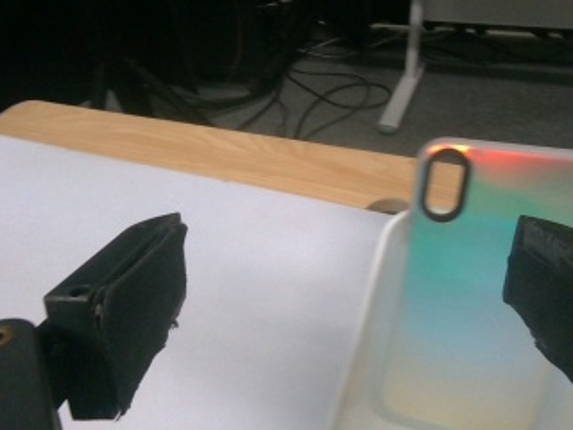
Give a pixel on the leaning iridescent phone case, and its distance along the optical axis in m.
[482, 296], 0.17 metres

